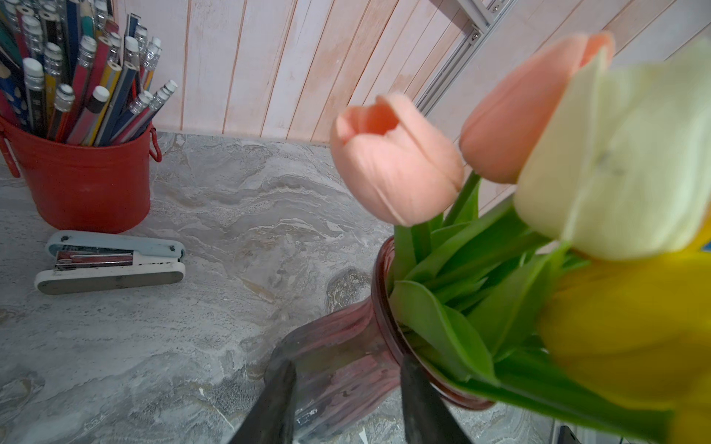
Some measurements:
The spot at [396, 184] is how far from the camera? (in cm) 7.2
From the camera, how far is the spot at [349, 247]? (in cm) 44.4
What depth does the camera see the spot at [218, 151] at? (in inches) 16.4
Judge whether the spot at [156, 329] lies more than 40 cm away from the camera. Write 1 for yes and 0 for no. 0
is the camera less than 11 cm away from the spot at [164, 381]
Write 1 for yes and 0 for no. 0
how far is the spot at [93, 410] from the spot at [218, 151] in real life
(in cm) 33.7
